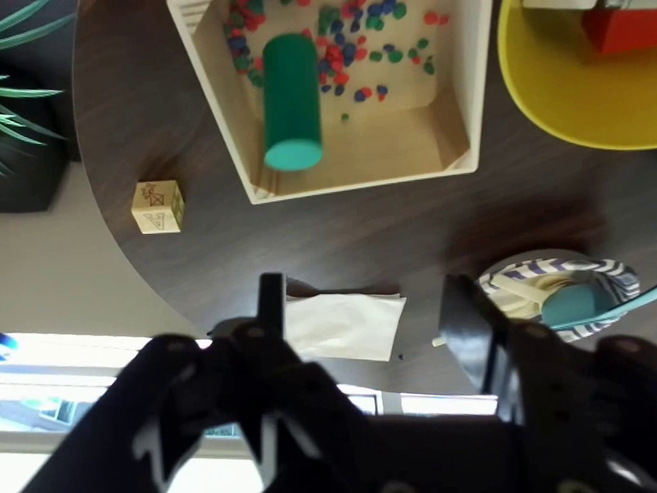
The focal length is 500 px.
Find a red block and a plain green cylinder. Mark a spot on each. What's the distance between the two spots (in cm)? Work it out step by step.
Red block: pixel (621, 29), depth ≈ 23.9 cm
Plain green cylinder: pixel (292, 117), depth ≈ 25.6 cm
Gap in the image plane ≈ 16.0 cm
Depth gap = 25.6 - 23.9 = 1.7 cm
Total distance = √(gap in the image plane² + depth gap²) = √(16.0² + 1.7²) = 16.1 cm
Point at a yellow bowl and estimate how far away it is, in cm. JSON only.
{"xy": [618, 101], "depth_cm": 25.2}
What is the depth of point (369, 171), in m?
0.300
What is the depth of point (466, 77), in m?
0.251
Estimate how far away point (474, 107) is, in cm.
24.3
